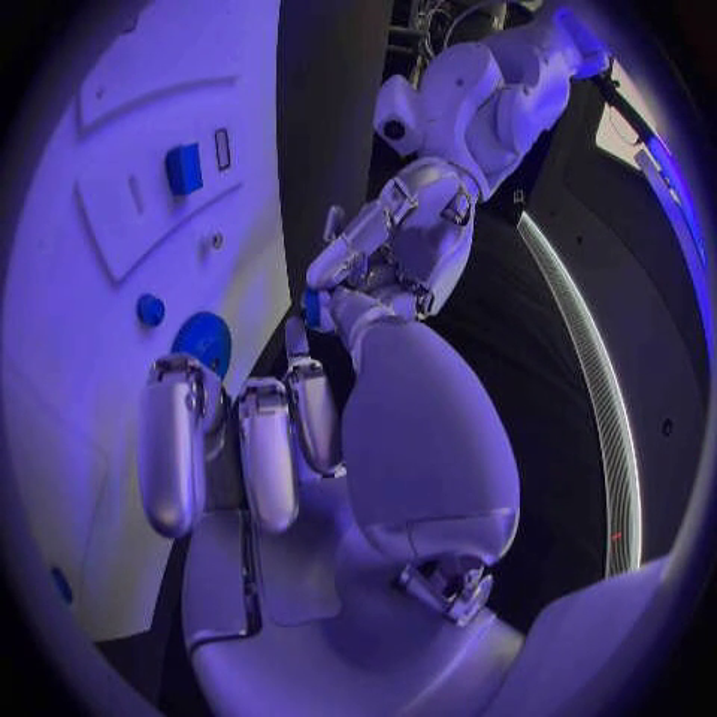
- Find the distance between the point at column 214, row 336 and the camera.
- Looks like 139 mm.
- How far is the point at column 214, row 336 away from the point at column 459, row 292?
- It's about 1148 mm.
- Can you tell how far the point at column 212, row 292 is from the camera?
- About 143 mm.
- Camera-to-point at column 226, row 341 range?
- Roughly 153 mm.
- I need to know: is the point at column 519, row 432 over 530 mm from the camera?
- yes
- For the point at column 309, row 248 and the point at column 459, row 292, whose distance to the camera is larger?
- The point at column 459, row 292 is the farther one.
